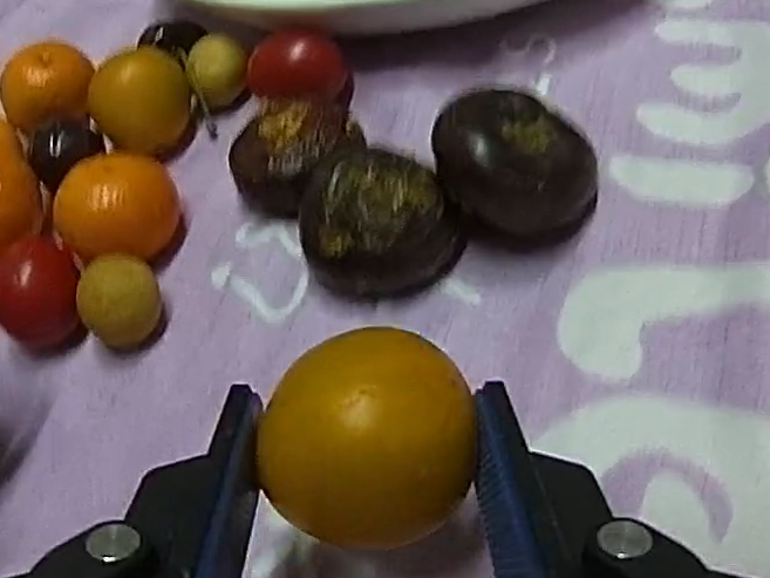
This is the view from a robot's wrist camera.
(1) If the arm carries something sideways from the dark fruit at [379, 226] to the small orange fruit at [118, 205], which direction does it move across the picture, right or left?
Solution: Left
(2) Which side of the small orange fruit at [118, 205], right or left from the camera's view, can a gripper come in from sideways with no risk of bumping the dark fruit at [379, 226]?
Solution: Left
